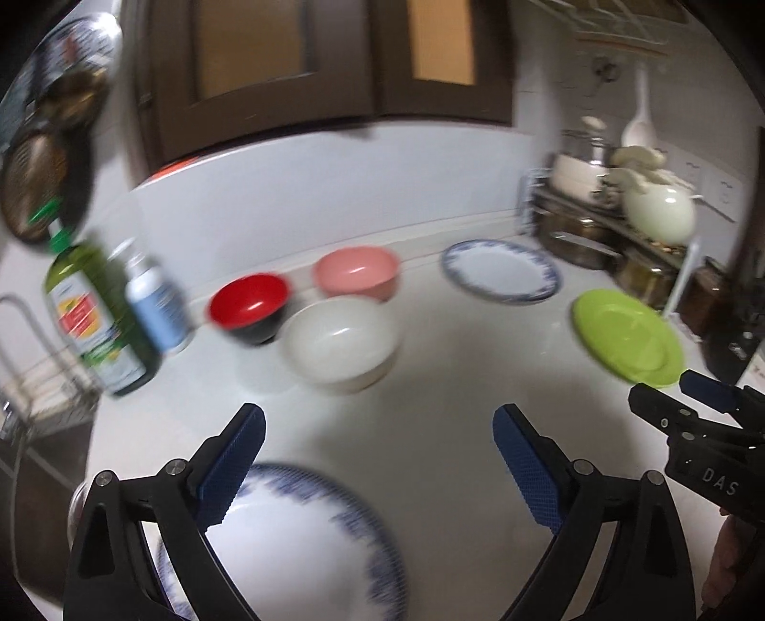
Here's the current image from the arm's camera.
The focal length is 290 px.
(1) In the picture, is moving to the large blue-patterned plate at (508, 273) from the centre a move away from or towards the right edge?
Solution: towards
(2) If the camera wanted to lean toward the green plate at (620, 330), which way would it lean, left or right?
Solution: right
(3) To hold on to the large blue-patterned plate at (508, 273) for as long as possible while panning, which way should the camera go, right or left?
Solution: right
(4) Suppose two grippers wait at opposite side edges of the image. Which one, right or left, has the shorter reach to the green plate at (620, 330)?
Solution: right
